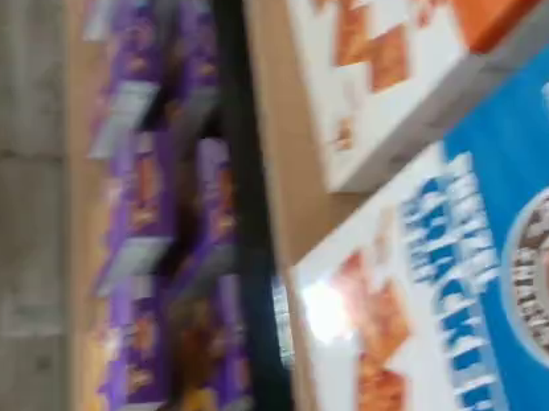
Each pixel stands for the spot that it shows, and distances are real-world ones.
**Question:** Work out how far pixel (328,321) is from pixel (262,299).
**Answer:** About 7.2 centimeters.

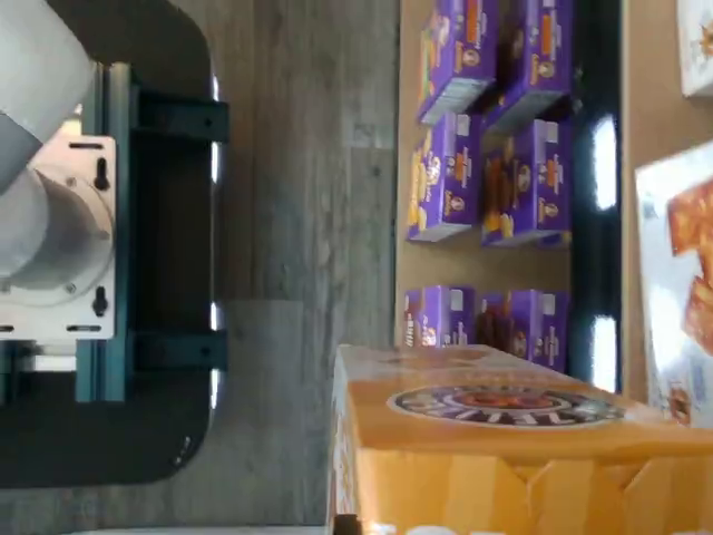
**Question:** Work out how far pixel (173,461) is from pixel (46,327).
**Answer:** About 18.9 centimeters.

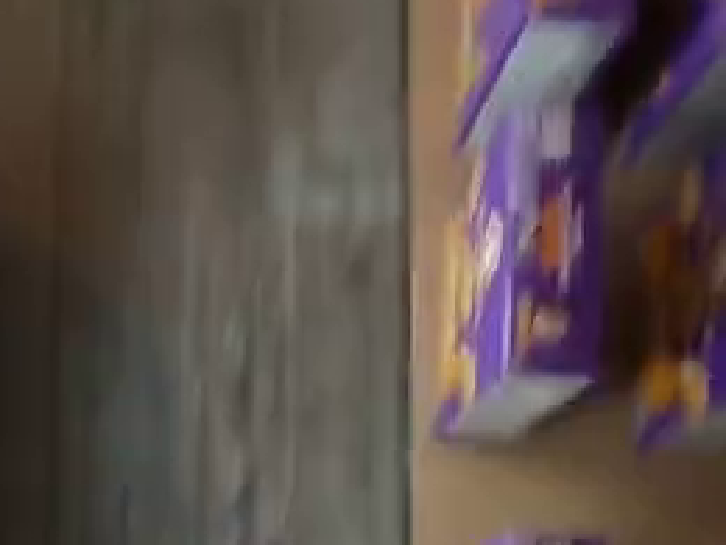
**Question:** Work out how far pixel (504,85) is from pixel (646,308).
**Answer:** About 16.2 centimeters.

